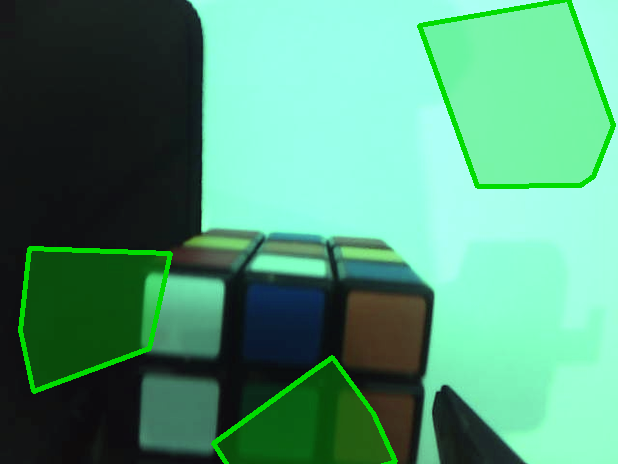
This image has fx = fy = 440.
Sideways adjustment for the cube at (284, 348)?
0.003 meters to the right
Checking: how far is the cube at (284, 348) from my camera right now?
0.085 meters
